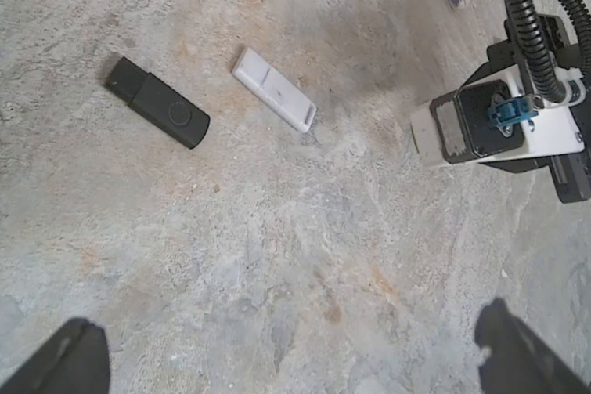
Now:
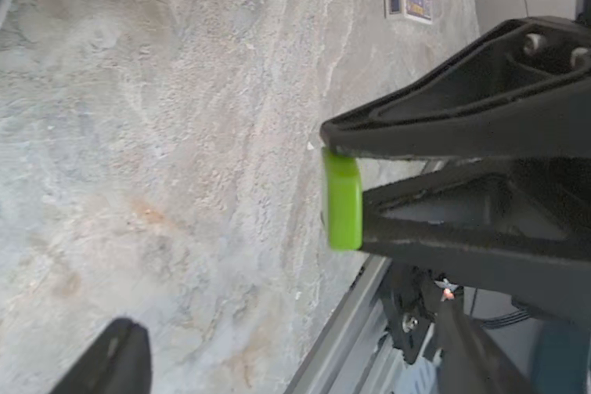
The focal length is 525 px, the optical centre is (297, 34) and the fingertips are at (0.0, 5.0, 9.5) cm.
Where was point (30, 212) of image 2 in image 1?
[315, 253]
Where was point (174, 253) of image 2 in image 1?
[399, 322]
